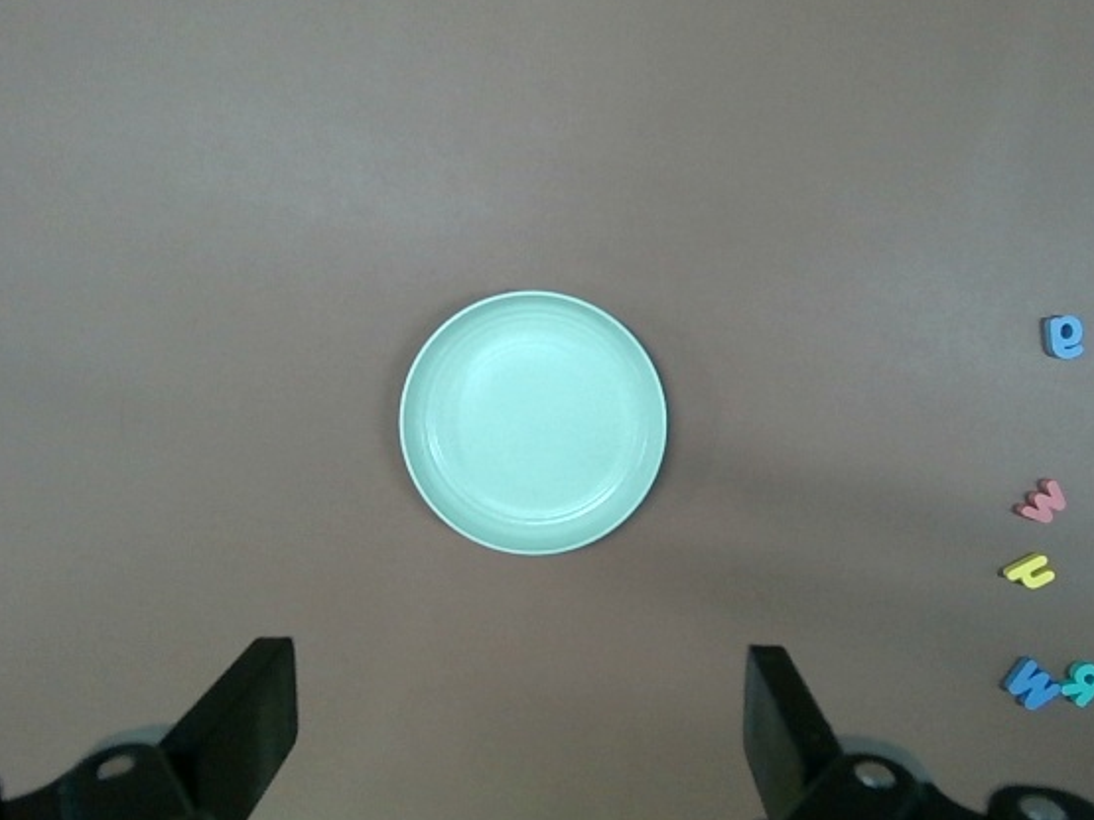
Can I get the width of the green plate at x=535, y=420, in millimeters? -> 200 mm or so.
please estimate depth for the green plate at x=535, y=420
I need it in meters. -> About 0.588 m.
